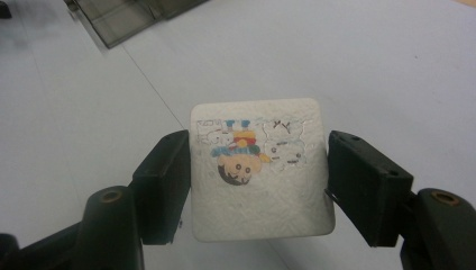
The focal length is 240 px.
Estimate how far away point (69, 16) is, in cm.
33.0
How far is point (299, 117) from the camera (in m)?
0.09
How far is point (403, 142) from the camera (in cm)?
17.2
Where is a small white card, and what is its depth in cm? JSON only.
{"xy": [259, 199], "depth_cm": 8.6}
